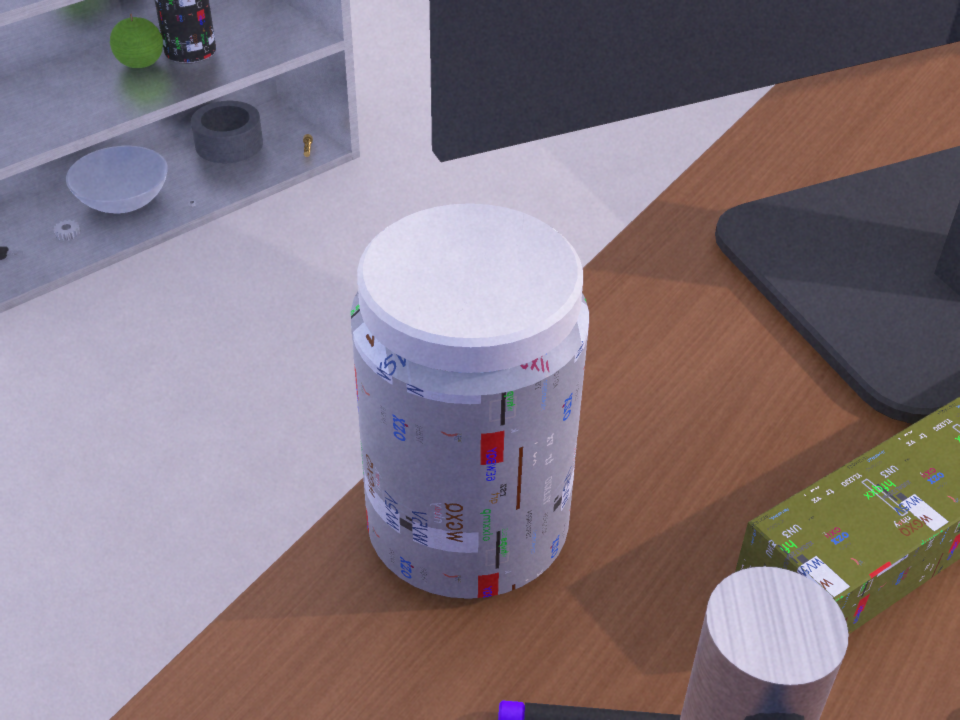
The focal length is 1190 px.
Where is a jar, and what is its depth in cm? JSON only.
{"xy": [469, 395], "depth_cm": 38.1}
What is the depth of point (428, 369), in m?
0.383
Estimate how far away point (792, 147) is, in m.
0.700
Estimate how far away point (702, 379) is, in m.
0.555
